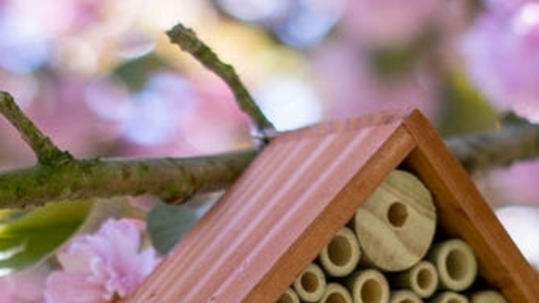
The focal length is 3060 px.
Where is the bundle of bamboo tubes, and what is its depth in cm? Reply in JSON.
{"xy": [397, 274], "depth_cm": 96.4}
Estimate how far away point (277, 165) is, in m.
0.968
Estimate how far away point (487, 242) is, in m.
0.967
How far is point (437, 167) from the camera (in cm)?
95.1
